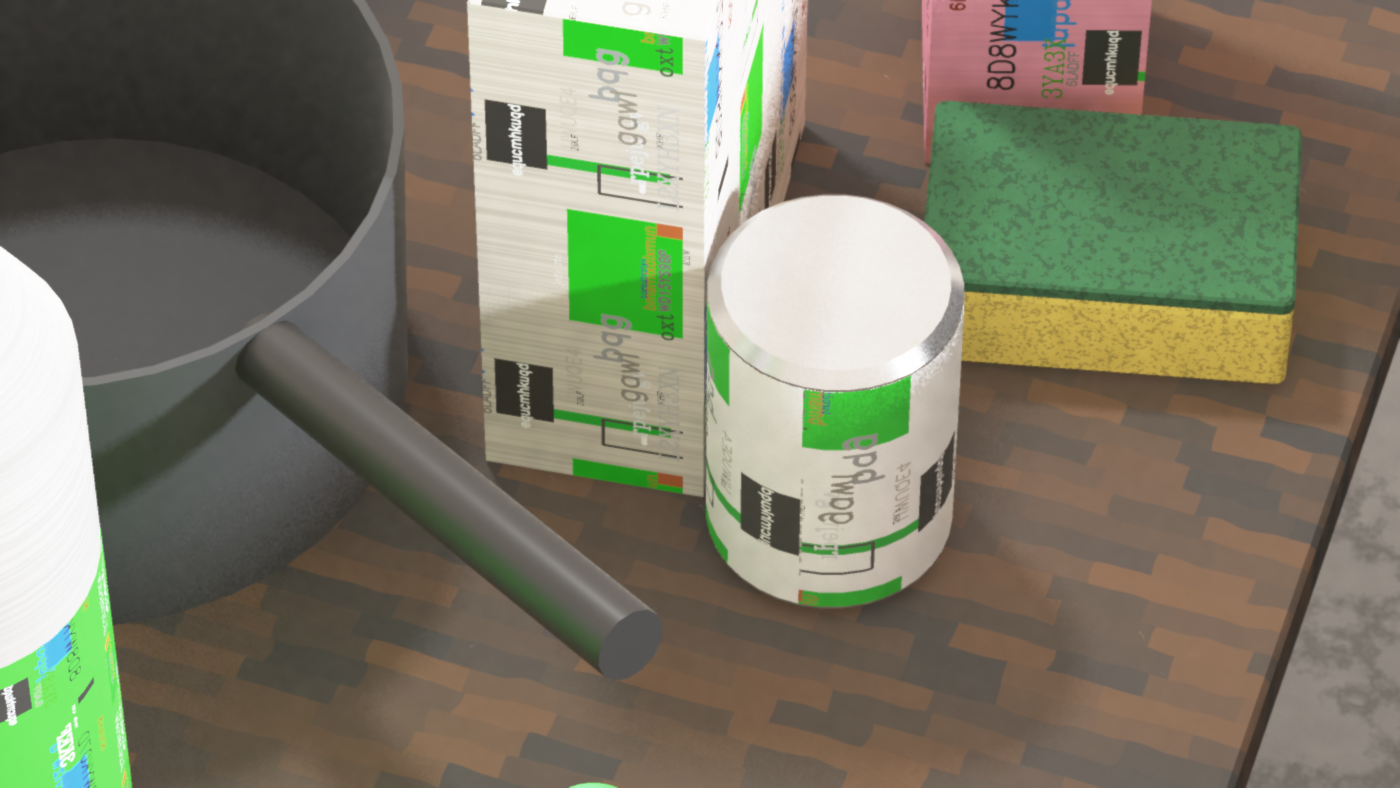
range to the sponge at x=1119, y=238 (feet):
6
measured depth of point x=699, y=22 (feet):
5
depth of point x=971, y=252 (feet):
6
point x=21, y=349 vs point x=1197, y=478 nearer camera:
point x=21, y=349
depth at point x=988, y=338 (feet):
6
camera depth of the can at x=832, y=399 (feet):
6
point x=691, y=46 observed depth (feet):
5
